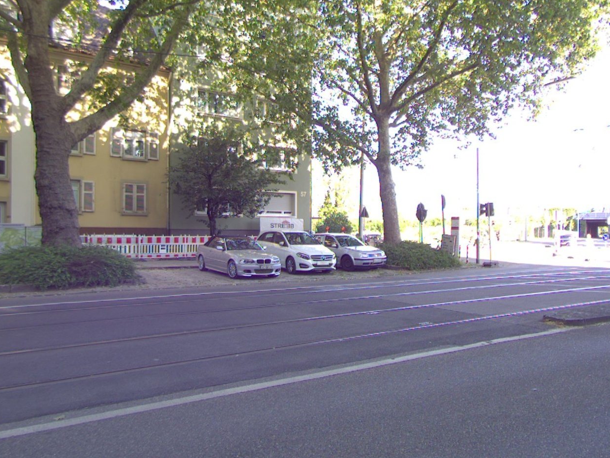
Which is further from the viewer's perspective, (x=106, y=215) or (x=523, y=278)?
(x=106, y=215)

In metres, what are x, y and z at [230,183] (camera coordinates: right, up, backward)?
(-3.73, 2.18, -24.01)

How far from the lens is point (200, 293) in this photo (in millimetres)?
10355

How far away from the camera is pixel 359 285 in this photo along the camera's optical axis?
1247 centimetres

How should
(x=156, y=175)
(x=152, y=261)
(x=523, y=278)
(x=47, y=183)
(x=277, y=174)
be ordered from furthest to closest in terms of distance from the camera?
(x=277, y=174), (x=156, y=175), (x=152, y=261), (x=523, y=278), (x=47, y=183)

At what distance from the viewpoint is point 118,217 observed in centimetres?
2624

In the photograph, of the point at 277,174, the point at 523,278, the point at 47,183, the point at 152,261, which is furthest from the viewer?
the point at 277,174

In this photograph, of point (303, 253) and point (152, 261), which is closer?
point (303, 253)

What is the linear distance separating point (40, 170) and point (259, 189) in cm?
1812

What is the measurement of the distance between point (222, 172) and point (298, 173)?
28.1 feet

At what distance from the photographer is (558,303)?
9551mm

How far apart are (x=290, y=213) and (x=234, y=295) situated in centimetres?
2216

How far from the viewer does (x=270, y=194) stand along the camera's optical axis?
31689mm

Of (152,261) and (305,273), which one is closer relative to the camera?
(305,273)

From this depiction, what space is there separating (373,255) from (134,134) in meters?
15.8

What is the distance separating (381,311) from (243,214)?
22512 mm

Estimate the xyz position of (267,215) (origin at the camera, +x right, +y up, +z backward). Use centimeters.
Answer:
(-233, 82, -3000)

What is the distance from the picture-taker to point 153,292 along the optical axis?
35.6 ft

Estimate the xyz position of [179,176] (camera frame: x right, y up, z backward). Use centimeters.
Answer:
(-632, 253, -2394)

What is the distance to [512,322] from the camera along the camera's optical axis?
24.5 ft

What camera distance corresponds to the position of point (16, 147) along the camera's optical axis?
23.2 meters

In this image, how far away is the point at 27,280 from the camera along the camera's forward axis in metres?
12.1

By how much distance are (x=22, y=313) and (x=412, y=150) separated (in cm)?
2152
